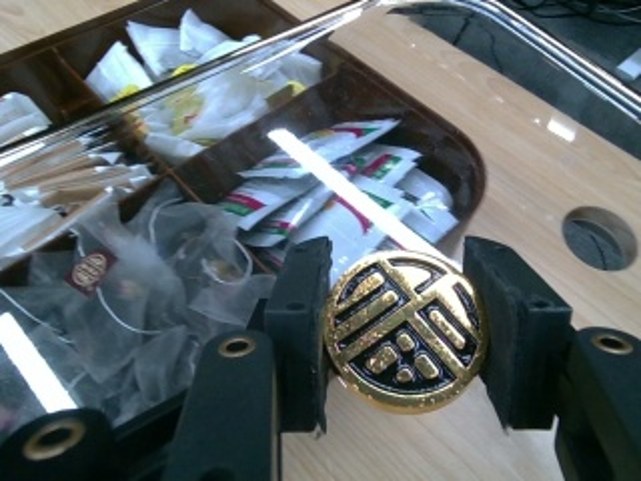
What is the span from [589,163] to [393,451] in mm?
245

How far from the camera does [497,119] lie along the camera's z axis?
325mm

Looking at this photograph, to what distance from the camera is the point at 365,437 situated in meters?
0.213

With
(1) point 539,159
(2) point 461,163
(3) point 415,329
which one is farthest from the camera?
(1) point 539,159

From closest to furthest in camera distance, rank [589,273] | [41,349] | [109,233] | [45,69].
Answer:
[41,349], [109,233], [589,273], [45,69]

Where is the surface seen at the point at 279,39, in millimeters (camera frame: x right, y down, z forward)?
(-26, -132, 289)

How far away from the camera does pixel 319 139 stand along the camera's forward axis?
0.262 meters

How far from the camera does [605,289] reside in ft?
0.822

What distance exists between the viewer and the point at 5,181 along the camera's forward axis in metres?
0.245

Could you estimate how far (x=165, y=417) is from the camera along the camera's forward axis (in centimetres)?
6.6

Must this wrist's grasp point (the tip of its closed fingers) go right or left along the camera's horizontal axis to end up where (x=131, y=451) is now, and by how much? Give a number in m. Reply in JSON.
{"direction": "left", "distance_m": 0.045}

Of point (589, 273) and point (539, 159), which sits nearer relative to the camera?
point (589, 273)

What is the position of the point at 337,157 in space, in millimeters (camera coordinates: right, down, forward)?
(10, -46, 240)

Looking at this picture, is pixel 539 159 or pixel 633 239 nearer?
pixel 633 239

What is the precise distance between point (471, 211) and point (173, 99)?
17.9cm

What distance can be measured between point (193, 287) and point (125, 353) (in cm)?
3.6

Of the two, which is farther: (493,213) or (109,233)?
(493,213)

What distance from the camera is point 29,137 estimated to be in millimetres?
261

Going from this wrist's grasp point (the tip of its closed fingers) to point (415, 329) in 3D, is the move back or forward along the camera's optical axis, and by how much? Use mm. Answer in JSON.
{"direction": "back", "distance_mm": 31}

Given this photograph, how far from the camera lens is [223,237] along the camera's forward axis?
0.673ft

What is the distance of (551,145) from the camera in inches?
12.24

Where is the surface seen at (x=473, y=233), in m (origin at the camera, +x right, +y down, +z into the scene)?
(0.099, -0.004, 0.273)

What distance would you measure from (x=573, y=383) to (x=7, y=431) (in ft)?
0.642

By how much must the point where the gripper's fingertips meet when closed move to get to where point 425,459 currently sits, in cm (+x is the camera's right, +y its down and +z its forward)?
(3.2, 10.0, 9.6)

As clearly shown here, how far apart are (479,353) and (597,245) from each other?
0.245m

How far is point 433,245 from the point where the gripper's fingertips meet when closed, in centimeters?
10.0

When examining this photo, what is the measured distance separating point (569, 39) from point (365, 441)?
169.4 cm
